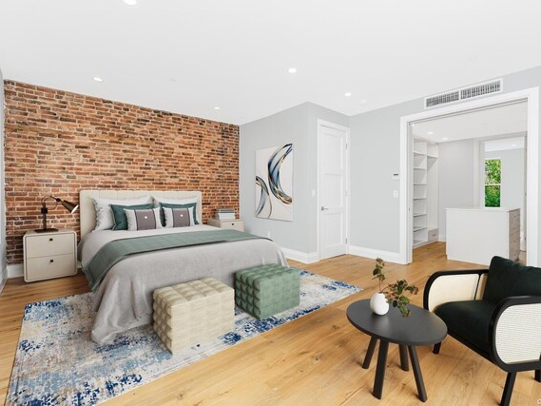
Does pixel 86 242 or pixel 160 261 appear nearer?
pixel 160 261

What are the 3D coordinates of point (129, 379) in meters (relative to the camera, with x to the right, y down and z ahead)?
(-0.85, 1.07, 1.71)

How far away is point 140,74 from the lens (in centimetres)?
341

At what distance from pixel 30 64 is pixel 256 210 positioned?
3725mm

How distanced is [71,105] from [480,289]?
5.25 m

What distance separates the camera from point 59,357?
1.92 metres

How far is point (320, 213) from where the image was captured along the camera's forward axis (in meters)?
4.59

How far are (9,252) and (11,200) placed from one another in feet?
2.22

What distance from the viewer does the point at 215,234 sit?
3430 mm

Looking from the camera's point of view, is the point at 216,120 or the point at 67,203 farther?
the point at 216,120

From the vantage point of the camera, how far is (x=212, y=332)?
85.1 inches

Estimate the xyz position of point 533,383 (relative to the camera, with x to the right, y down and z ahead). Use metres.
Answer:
(1.56, 1.07, 1.62)

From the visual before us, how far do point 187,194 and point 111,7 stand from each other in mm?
3239

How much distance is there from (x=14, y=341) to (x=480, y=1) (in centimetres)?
436

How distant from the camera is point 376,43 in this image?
2.67m

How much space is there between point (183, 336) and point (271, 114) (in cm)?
400

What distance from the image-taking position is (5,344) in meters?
2.11

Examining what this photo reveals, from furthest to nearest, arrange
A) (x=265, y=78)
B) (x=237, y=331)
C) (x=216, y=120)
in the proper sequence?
(x=216, y=120)
(x=265, y=78)
(x=237, y=331)

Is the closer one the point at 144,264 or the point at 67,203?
the point at 144,264

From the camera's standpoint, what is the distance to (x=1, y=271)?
3309 mm

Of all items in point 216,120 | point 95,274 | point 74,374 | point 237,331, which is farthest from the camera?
point 216,120

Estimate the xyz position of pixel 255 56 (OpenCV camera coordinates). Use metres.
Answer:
(-0.16, -1.54, 2.94)

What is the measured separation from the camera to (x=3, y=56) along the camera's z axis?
302 cm
